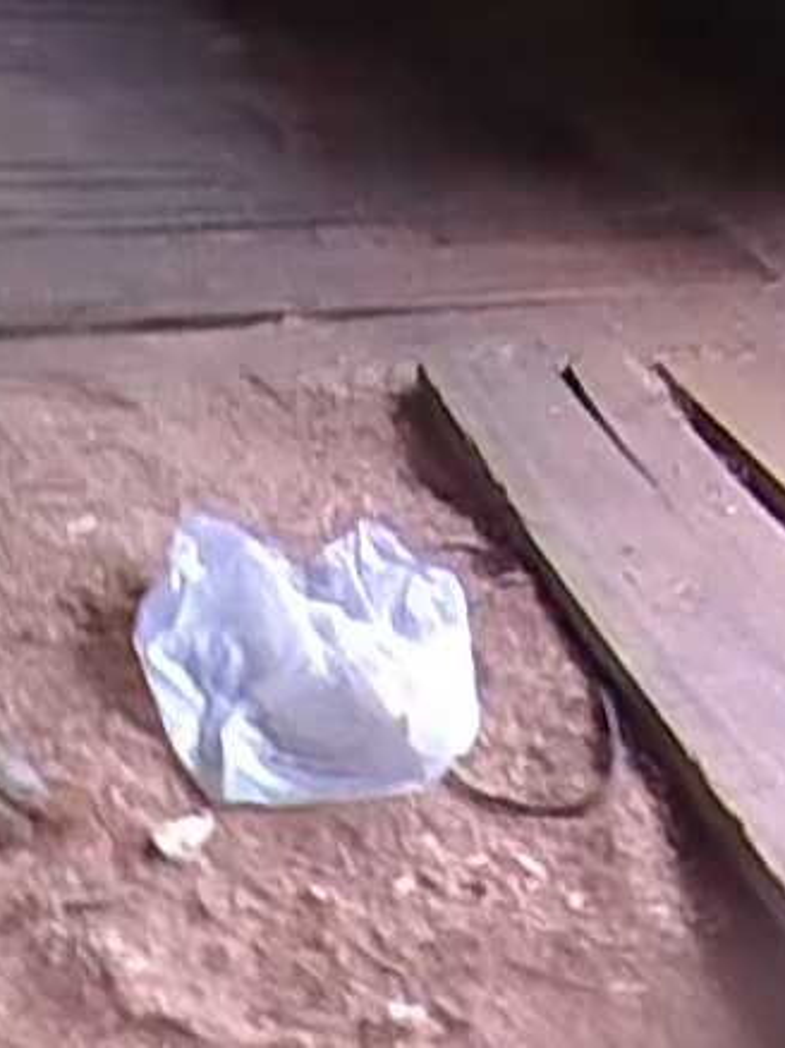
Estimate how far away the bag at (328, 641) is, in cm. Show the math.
Edges: (136, 656), (475, 656)
Actual span ≈ 20.4 cm
Span in the image = 475 - 136 = 339 px
Focal length ≈ 1630 px
Depth = focal length · actual span / span in the image = 1630 · 20.4 / 339 = 98.1 cm
